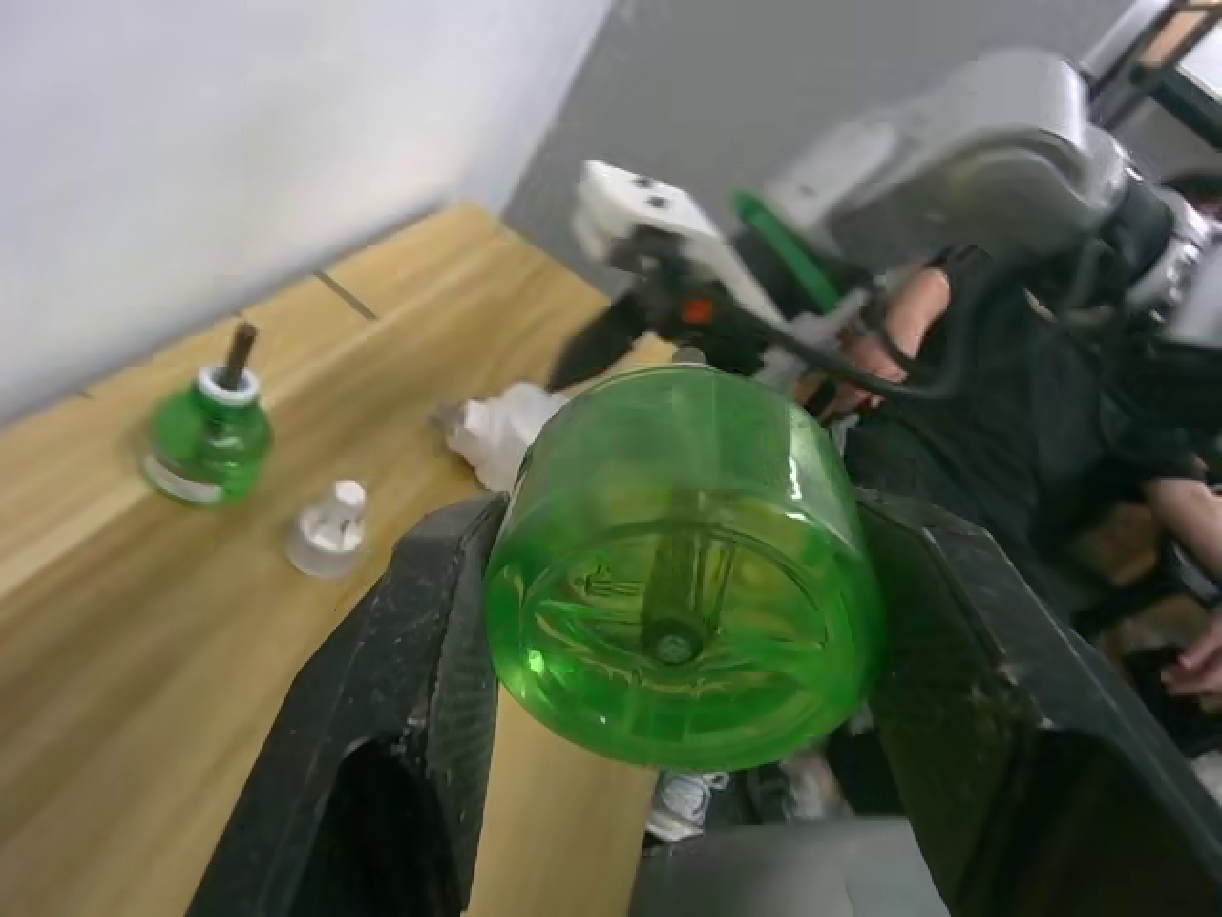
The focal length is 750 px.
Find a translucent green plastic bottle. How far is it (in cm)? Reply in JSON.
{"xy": [684, 616], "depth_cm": 8.1}
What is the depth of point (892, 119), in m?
0.286
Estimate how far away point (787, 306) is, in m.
0.300
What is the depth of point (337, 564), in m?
0.293
